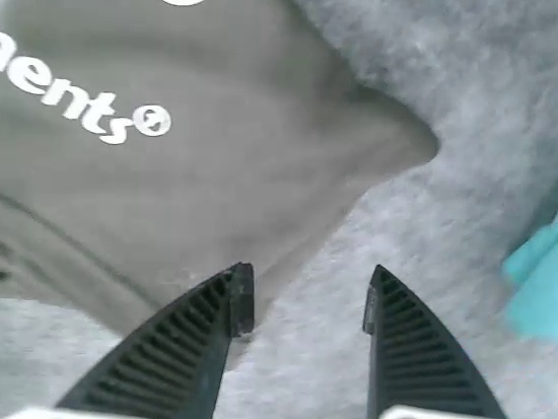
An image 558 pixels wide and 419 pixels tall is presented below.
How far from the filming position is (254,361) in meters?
0.251

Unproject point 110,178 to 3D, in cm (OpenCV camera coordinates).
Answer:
(-7.7, -1.4, 20.9)

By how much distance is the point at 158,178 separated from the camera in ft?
0.683

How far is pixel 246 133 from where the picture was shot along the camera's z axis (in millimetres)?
198

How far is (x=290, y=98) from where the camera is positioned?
0.627ft

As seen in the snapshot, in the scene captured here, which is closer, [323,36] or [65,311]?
[323,36]

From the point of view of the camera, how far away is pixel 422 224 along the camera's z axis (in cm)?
21.2

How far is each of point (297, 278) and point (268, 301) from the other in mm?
21

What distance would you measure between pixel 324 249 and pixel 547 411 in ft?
0.540

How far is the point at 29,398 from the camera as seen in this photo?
10.54 inches

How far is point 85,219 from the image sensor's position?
0.718 feet

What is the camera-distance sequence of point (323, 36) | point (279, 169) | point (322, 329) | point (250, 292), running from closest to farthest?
point (250, 292) → point (323, 36) → point (279, 169) → point (322, 329)

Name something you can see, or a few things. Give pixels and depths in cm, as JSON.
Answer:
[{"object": "olive shirt", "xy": [156, 162], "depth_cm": 20.5}]

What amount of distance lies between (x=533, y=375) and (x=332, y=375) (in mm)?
108

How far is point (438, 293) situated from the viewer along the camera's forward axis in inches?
8.97

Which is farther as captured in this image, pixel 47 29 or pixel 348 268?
pixel 348 268

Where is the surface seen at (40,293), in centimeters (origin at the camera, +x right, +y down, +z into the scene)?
(-12.2, 4.3, 23.7)

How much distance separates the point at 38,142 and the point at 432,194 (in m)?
0.177
